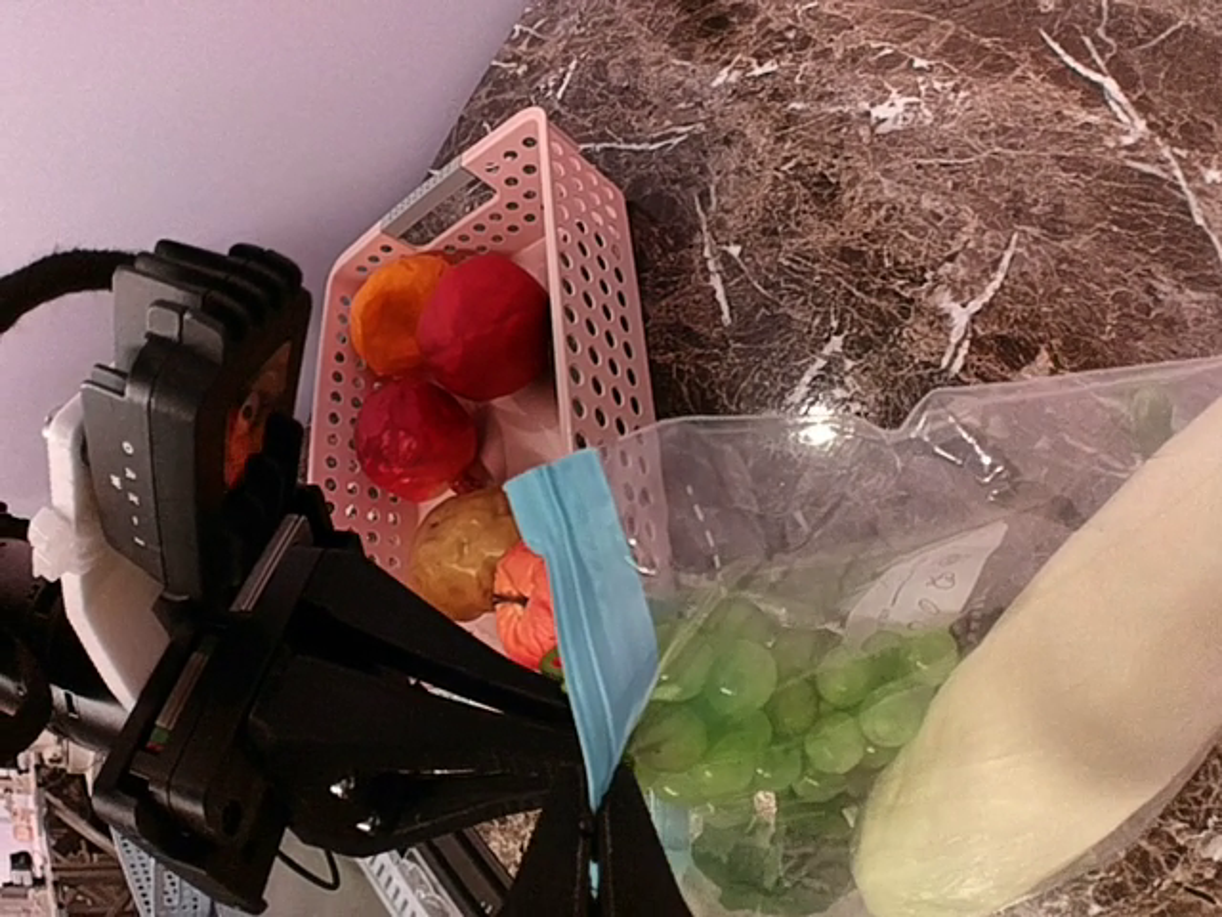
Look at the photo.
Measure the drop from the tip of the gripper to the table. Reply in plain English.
The drop is 0.18 meters.
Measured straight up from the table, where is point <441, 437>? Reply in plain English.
Its height is 0.04 meters.
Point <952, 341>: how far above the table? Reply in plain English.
It's 0.00 meters up.
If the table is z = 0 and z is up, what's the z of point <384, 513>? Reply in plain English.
It's 0.03 meters up.
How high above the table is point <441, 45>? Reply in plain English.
It's 0.04 meters up.
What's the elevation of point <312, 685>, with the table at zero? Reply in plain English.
It's 0.20 meters up.
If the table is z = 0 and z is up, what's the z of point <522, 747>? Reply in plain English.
It's 0.17 meters up.
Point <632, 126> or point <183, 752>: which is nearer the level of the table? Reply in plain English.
Point <632, 126> is lower.
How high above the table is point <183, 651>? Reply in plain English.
It's 0.22 meters up.
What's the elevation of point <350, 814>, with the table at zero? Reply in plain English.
It's 0.18 meters up.
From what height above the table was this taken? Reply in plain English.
It's 0.26 meters up.
